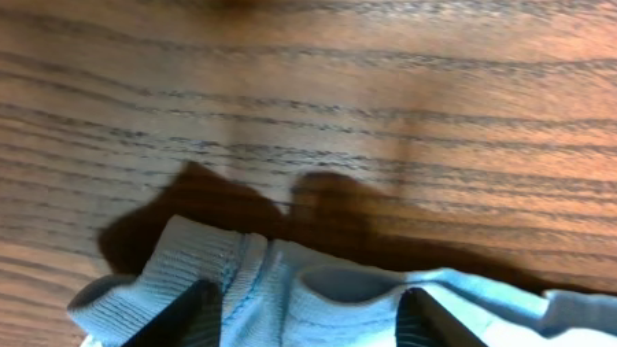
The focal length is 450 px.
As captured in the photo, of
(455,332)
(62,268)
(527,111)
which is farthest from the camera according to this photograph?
(62,268)

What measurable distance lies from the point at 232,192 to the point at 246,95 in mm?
25

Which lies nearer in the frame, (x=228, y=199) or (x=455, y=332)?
(x=455, y=332)

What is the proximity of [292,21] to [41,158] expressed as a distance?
0.207 ft

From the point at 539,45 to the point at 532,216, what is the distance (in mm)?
44

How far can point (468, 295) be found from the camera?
11.7 cm

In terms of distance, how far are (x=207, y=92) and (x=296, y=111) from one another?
18mm

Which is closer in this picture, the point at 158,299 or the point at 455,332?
the point at 455,332

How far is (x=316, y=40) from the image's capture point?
3.27 inches

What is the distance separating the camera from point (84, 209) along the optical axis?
0.106 m

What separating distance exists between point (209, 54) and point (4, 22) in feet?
0.124

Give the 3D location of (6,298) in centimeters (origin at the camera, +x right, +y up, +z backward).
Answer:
(-8.3, -3.4, -12.3)

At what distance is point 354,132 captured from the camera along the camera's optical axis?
95 mm

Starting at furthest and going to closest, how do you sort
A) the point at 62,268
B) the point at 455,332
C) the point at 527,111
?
1. the point at 62,268
2. the point at 527,111
3. the point at 455,332

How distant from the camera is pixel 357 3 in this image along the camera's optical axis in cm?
7.9

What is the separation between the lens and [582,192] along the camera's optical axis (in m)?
0.105

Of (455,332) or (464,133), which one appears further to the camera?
(464,133)

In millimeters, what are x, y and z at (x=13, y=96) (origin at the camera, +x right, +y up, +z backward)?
(-60, 16, -89)

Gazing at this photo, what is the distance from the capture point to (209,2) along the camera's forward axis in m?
0.079

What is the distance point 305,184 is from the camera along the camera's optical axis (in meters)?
0.102

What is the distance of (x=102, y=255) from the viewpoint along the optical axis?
0.376ft

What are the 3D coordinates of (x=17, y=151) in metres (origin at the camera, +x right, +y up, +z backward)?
(-0.063, 0.005, -0.097)
